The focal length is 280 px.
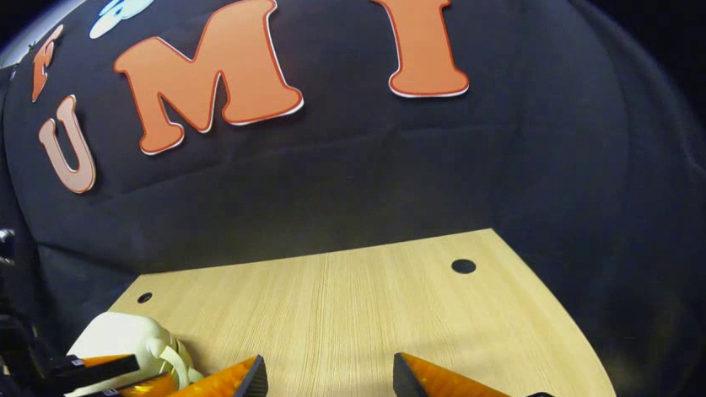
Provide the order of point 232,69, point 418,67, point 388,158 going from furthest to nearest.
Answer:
point 388,158, point 418,67, point 232,69

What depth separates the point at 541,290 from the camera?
43.2cm

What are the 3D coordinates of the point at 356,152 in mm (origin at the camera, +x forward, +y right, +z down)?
(515, 8, -100)

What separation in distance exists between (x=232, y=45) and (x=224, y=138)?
8.20 inches

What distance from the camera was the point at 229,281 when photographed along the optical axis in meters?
0.596

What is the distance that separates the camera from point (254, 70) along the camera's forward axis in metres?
0.403

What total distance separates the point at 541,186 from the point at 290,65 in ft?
2.122

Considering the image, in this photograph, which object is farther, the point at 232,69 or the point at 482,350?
the point at 232,69

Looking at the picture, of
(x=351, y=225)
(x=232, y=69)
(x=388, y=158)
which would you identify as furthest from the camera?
(x=351, y=225)

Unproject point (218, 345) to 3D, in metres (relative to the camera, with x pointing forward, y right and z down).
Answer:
(0.401, -0.255, 0.312)

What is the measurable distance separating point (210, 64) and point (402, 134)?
1.259 ft

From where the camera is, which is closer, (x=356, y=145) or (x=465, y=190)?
(x=356, y=145)

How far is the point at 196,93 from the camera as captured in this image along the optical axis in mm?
401

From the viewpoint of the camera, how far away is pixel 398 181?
1.837ft

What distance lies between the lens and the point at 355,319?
0.447 m

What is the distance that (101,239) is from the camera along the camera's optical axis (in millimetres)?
513

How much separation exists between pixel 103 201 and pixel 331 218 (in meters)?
0.595

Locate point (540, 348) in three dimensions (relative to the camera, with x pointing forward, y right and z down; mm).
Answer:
(303, 327, 254)

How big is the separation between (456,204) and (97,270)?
1.061 m

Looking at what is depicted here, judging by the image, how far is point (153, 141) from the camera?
431 millimetres

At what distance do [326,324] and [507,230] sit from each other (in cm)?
54.7

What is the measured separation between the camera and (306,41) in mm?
394

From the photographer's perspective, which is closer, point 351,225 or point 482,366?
point 482,366
